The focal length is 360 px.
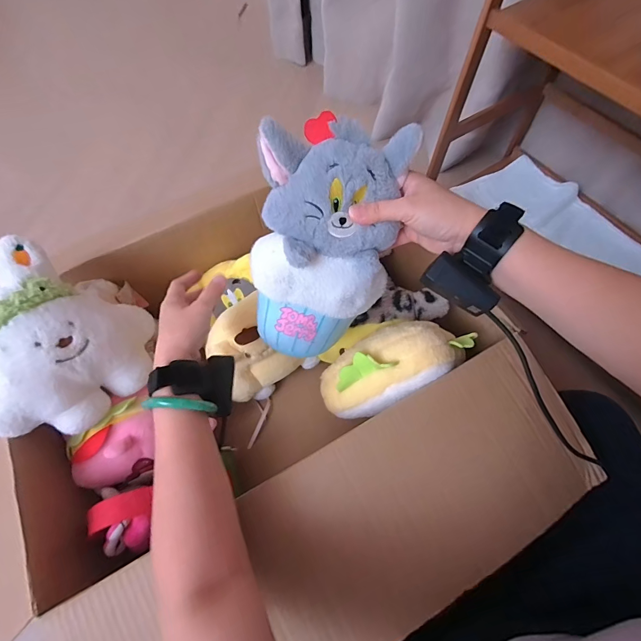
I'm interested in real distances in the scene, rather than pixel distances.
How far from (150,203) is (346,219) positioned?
101.9cm

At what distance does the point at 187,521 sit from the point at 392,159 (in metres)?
0.378

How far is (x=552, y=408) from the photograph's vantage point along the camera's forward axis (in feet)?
1.436

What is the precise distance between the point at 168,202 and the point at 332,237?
0.995 m

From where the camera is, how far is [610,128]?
76.6cm

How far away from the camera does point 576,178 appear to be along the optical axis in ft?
2.903

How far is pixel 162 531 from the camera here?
0.300 m

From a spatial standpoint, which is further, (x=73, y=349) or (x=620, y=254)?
(x=620, y=254)

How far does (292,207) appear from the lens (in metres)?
0.345

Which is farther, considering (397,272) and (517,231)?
(397,272)

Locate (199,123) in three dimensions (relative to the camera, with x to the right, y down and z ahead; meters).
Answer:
(-0.384, -0.626, 1.176)

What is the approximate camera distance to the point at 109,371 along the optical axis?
0.484 metres

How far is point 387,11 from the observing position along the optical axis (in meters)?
0.954

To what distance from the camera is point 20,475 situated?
0.414 meters

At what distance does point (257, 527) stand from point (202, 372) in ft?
0.564

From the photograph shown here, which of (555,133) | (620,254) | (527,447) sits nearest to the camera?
(527,447)

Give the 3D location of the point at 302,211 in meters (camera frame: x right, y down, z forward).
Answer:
(-0.017, -0.103, 0.342)

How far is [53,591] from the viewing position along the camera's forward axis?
14.94 inches

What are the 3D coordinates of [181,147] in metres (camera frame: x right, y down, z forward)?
(-0.443, -0.554, 1.179)

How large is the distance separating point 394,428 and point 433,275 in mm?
185

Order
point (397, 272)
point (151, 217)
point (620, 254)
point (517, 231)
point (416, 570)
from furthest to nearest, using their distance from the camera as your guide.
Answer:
point (151, 217)
point (620, 254)
point (397, 272)
point (416, 570)
point (517, 231)

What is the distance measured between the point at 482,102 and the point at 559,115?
206mm

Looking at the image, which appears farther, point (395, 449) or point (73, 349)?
point (73, 349)
